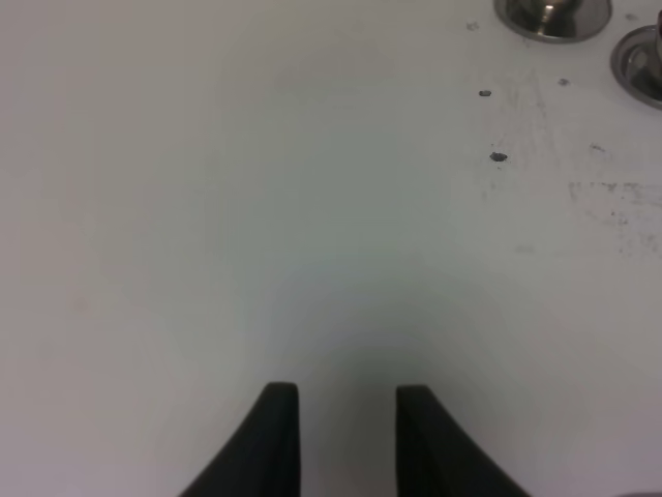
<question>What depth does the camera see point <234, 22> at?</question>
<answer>About 51.8 centimetres</answer>
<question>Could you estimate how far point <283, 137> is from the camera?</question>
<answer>About 45.1 centimetres</answer>
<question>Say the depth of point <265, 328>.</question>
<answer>About 37.0 centimetres</answer>
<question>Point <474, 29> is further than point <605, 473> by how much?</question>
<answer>About 18.8 centimetres</answer>
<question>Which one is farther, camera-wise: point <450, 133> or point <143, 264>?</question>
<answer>Point <450, 133></answer>
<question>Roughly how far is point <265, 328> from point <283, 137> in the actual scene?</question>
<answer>About 15.1 centimetres</answer>
